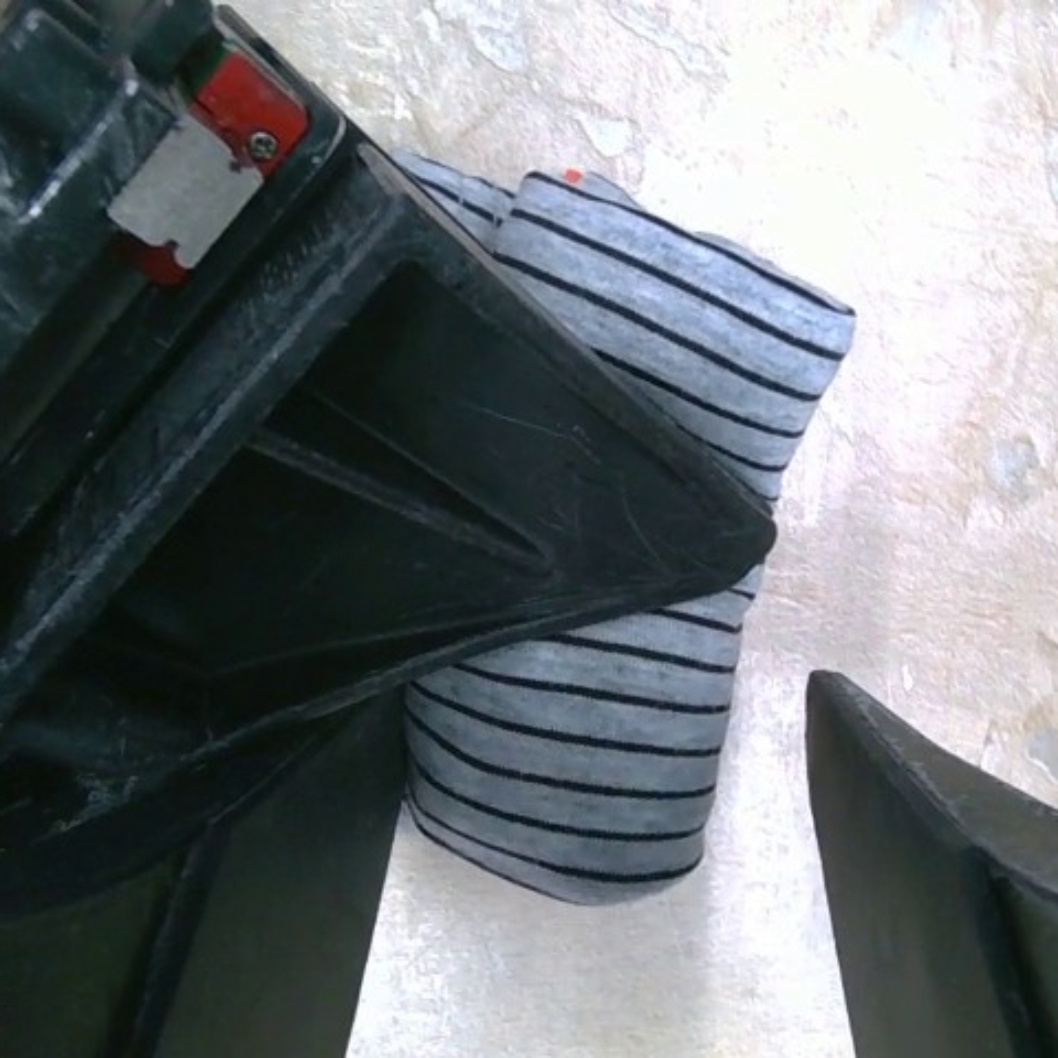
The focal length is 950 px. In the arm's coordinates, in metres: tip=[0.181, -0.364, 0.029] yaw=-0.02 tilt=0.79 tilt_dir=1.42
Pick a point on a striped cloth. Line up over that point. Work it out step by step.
Striped cloth: at (565, 732)
Where the gripper would land: (604, 690)
Offset right in the image ~ -0.006 m
Offset up in the image ~ -0.002 m
Image right, in the arm's axes = (cos(yaw), sin(yaw)) = (cos(-0.02), sin(-0.02)) = (1.000, -0.020)
Image up, in the arm's axes = (-sin(yaw), cos(yaw)) = (0.020, 1.000)
Move = offset right * image right + offset up * image up = -0.006 * (1.000, -0.020) + (-0.002) * (0.020, 1.000) = (-0.006, -0.002) m
New position = tip + move = (0.181, -0.364) + (-0.006, -0.002) = (0.175, -0.366) m
Distance to move = sqrt((-0.006)**2 + (-0.002)**2) = 0.006 m
Lined up before the move (within 0.02 m)? 0.006 < 0.02, so yes
